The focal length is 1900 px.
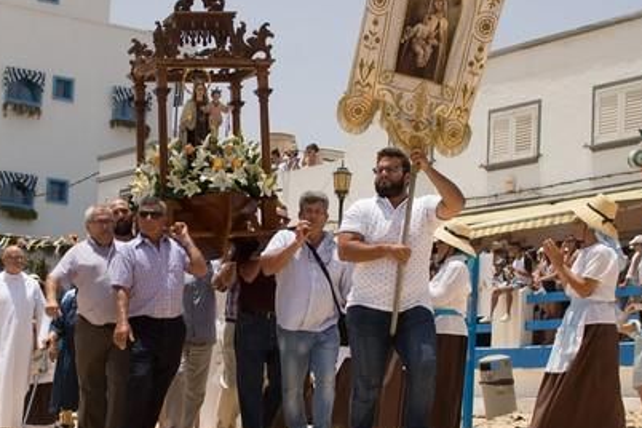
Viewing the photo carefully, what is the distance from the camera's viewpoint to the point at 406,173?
12.2 metres

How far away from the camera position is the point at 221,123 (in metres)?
16.2

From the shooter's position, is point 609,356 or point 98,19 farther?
point 98,19

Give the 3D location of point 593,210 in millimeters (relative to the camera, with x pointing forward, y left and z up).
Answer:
(12805, -1829, 27)

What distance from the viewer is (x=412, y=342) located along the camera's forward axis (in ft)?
38.6

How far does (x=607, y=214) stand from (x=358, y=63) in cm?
221

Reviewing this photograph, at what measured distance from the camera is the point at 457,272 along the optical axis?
15.2 metres

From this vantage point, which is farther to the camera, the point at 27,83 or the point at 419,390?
the point at 27,83

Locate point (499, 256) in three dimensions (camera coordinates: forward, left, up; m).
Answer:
(27.00, -2.52, -0.60)

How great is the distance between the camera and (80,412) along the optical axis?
1319 cm

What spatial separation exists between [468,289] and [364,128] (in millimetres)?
1973

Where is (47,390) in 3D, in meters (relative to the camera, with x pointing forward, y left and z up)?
(17.92, 2.58, -1.66)

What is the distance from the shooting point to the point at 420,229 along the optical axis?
1188 cm

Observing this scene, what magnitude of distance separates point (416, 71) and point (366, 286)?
8.43 feet

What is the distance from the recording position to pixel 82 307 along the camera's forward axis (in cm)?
1306

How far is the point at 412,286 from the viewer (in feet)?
38.7

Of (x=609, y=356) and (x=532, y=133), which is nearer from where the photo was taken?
(x=609, y=356)

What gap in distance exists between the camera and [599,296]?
12698mm

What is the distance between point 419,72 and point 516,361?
9.91m

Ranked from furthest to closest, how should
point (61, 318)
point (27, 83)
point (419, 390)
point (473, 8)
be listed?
point (27, 83) > point (61, 318) > point (473, 8) > point (419, 390)

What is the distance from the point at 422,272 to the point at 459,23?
2742mm

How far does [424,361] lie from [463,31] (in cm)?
315

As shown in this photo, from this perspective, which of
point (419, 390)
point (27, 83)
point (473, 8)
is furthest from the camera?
point (27, 83)
